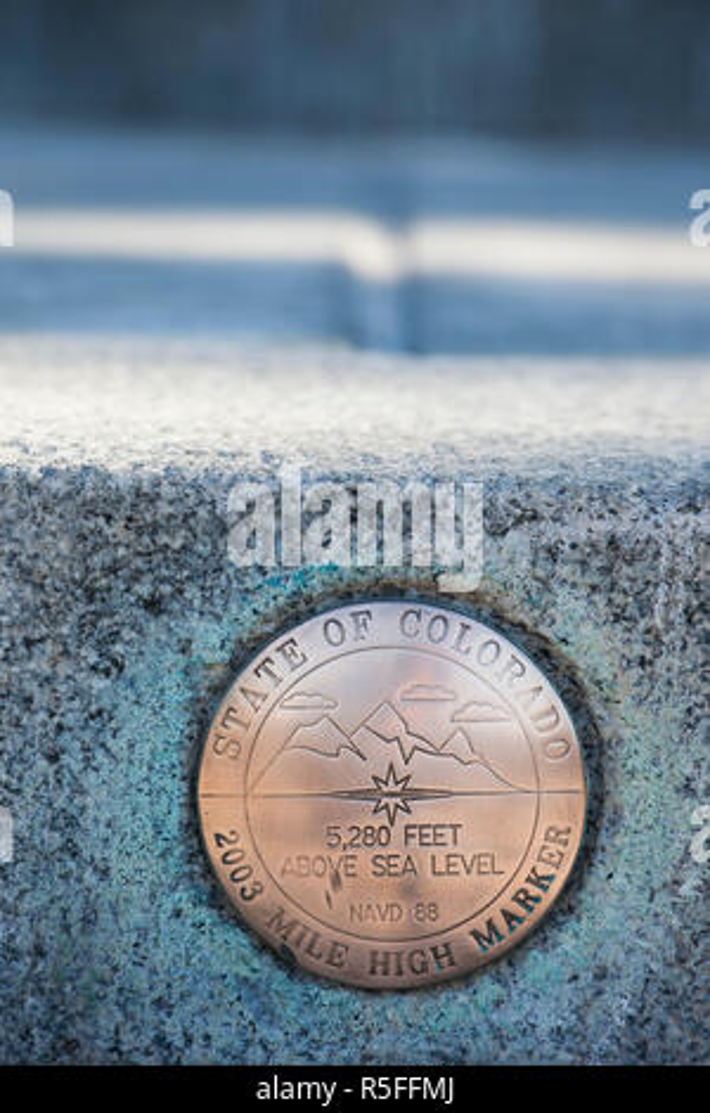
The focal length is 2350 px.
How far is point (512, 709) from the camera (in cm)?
54.9
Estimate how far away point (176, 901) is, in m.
0.55
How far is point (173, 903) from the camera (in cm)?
55.4
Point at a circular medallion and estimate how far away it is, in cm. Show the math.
Location: (394, 794)
Opposite edges: (247, 666), (536, 922)
Span in pixels = √((536 - 247)² + (922 - 666)²) = 386 px
True span ≈ 9.0 cm
Depth = focal length · true span / span in pixels = 2350 · 9.0 / 386 = 54.8 cm
